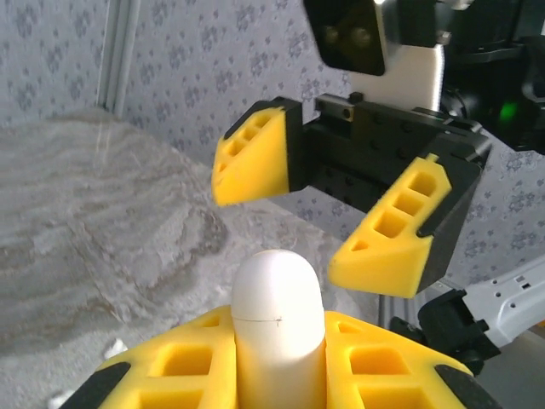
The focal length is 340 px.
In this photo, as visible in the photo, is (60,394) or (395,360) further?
(60,394)

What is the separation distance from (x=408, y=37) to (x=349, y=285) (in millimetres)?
111

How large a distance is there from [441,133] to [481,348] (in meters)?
0.35

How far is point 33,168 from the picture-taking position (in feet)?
1.68

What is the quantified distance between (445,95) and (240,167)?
137 mm

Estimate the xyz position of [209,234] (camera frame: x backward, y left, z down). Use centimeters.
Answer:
(-55.7, 11.1, 4.9)

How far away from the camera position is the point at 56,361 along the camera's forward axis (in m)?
0.32

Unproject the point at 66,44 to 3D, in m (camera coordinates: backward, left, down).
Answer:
(-0.621, 0.394, -0.301)

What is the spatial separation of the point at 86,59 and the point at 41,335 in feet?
1.88

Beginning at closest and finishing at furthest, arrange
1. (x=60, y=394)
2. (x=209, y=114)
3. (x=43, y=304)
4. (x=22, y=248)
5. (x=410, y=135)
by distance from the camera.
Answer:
(x=410, y=135) < (x=60, y=394) < (x=43, y=304) < (x=22, y=248) < (x=209, y=114)

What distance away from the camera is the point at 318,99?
20.9cm

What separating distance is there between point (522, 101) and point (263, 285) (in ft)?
0.75

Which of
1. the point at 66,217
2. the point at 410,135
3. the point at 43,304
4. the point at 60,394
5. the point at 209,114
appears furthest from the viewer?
the point at 209,114

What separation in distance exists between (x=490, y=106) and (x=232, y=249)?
1.359 ft

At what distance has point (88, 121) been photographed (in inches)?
26.60

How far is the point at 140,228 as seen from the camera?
1.656 ft

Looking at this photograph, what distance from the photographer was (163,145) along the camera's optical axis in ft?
2.35

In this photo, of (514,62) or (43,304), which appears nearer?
(514,62)

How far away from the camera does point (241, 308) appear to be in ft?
0.24

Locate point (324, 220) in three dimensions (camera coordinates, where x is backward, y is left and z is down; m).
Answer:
(-0.777, -0.110, 0.035)

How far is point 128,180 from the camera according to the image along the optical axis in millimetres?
580

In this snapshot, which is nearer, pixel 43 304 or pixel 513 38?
pixel 513 38

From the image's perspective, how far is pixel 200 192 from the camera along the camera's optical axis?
0.64m
